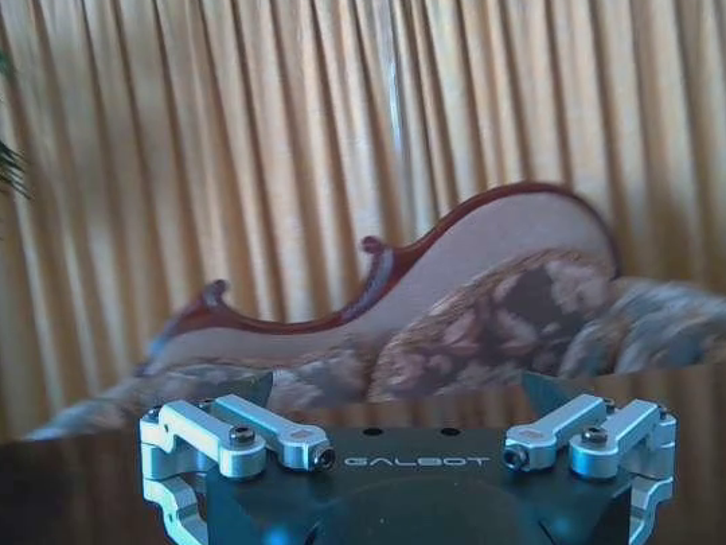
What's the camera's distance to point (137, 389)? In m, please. 1.742 m.
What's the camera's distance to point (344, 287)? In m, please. 2.378 m.
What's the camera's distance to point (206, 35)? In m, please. 2.314 m.
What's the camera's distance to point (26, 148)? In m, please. 2.416 m.
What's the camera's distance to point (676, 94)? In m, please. 2.186 m.
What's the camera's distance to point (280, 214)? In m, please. 2.355 m.
